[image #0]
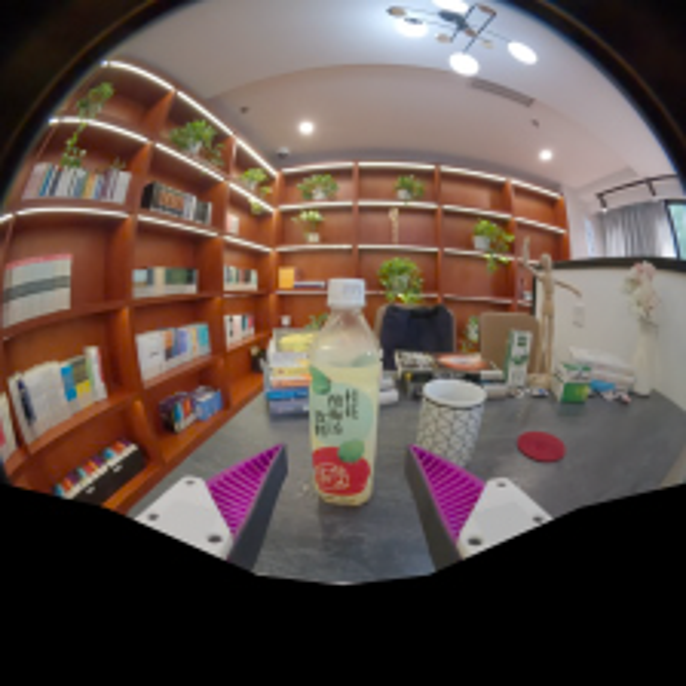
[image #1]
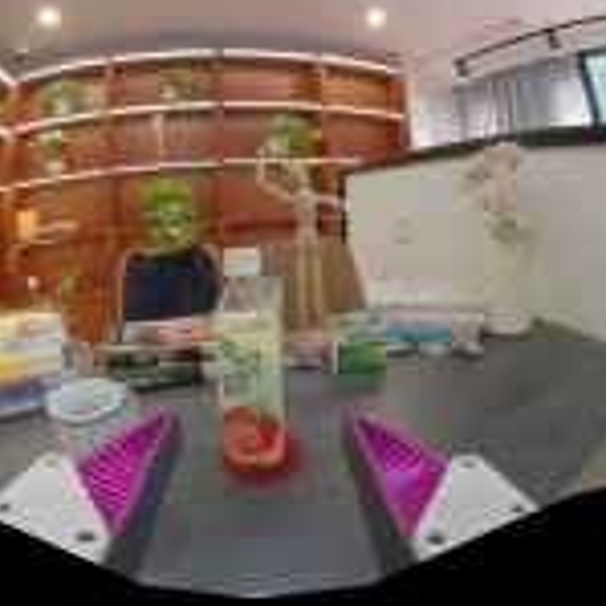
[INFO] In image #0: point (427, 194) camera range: 2.29 m.
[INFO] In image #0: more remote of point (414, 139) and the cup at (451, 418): Point (414, 139).
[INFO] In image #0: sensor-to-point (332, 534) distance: 0.19 m.
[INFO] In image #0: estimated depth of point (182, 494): 0.07 m.
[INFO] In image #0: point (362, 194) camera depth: 2.39 m.
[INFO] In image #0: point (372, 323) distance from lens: 2.63 m.
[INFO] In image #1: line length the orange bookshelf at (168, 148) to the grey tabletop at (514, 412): 2.53 m.
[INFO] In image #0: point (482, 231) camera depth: 2.06 m.
